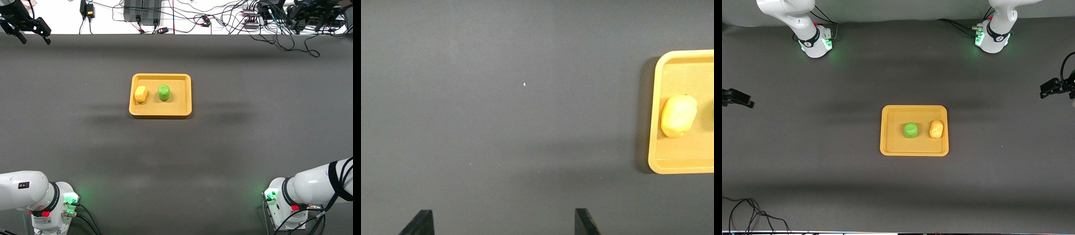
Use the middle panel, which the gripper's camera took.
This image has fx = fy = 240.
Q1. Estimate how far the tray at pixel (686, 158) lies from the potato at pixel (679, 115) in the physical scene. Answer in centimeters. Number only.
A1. 13

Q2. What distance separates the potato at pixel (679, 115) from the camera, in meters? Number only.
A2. 0.49

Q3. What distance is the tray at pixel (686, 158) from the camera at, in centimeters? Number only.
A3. 56

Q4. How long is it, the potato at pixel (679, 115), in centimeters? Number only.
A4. 9

